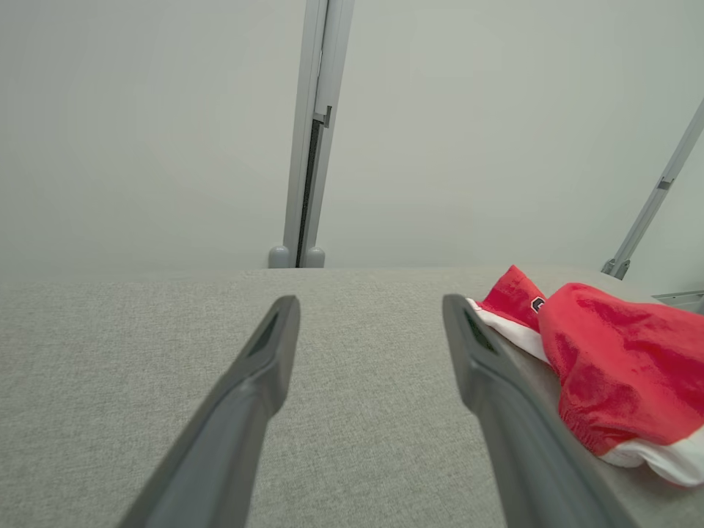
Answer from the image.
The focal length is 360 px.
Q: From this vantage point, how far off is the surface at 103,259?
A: 24 in.
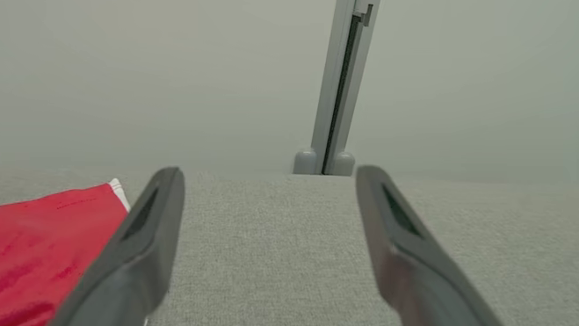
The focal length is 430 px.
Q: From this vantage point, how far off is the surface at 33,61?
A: 25 in.
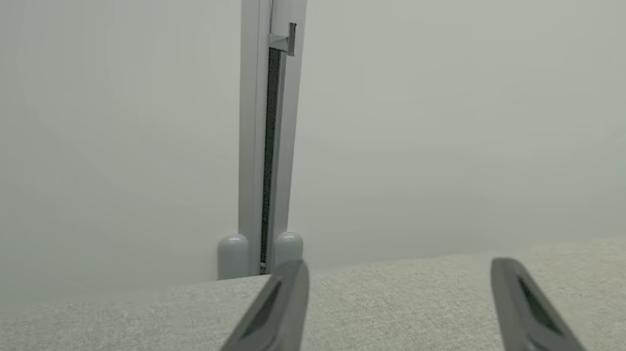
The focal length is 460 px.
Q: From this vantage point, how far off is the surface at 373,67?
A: 23 in.
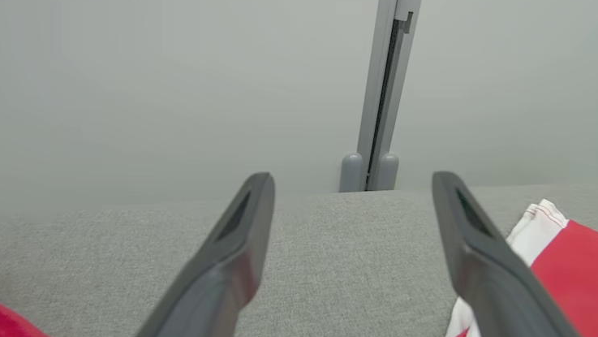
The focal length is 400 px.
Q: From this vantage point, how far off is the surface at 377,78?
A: 26 in.
